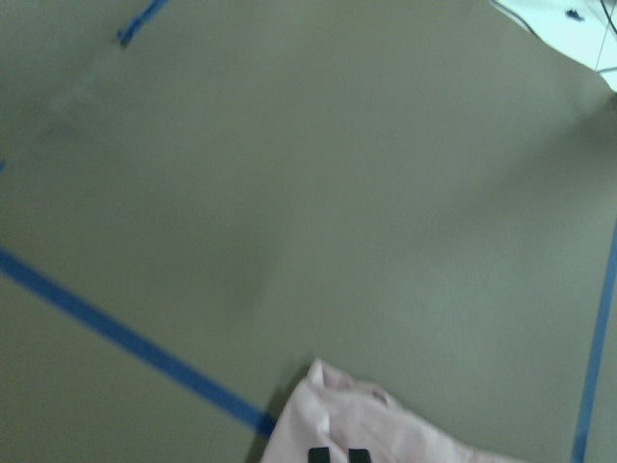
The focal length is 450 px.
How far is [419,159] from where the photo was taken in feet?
1.110

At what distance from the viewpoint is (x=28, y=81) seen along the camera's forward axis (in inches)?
10.77

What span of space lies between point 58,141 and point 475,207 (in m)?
0.287

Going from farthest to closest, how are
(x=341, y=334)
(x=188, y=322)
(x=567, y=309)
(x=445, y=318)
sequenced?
1. (x=567, y=309)
2. (x=445, y=318)
3. (x=341, y=334)
4. (x=188, y=322)

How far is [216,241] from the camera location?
27.4cm

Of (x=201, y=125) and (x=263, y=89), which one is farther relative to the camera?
(x=263, y=89)

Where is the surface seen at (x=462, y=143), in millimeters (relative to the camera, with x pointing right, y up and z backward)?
(122, 72, -356)

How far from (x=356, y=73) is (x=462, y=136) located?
0.321 feet

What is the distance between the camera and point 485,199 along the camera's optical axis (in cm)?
34.4

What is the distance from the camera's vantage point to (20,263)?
0.241 meters

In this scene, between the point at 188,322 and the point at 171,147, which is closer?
the point at 188,322

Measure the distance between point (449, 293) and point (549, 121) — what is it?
0.653 ft

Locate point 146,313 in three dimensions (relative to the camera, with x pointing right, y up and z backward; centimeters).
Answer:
(-9.1, -4.4, -25.0)

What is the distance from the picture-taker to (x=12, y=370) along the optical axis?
223 mm

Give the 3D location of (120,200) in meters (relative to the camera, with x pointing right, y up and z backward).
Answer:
(-0.112, 0.020, -0.266)

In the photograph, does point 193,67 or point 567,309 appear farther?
point 567,309

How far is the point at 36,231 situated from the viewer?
0.248 m

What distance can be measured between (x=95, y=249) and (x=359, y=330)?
16.3 cm

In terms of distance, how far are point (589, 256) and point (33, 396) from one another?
1.277 ft

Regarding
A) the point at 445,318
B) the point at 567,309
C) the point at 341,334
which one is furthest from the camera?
the point at 567,309

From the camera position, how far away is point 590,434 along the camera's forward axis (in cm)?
30.4

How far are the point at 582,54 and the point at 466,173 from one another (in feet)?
1.369

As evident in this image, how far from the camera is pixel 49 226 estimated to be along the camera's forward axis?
0.251 m
